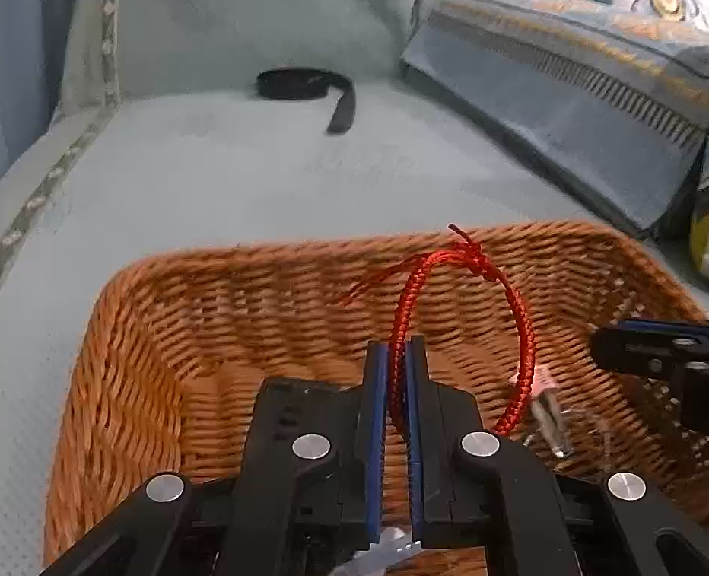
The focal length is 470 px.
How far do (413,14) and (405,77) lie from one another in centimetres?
14.7

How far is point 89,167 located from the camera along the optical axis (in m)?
0.520

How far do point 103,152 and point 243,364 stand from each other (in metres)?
0.485

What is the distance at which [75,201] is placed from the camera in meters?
0.434

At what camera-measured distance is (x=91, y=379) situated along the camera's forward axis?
0.161 m

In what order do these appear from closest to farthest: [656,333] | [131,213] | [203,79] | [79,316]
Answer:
[656,333], [79,316], [131,213], [203,79]

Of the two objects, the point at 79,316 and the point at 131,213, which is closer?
the point at 79,316

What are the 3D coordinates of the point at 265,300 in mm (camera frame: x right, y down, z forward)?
(-46, 7, 239)

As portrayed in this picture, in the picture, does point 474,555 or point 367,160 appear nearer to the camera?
point 474,555

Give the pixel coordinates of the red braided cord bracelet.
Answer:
(460, 322)

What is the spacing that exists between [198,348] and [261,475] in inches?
7.06

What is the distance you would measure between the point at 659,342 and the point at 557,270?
0.125 m

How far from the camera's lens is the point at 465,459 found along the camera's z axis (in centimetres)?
7.7

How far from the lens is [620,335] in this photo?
0.164 metres

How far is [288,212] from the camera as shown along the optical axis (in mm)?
416

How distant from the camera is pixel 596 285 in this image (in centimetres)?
25.9

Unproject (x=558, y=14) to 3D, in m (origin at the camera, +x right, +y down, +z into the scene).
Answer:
(0.300, -0.404, 0.562)

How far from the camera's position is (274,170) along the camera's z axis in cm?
49.7
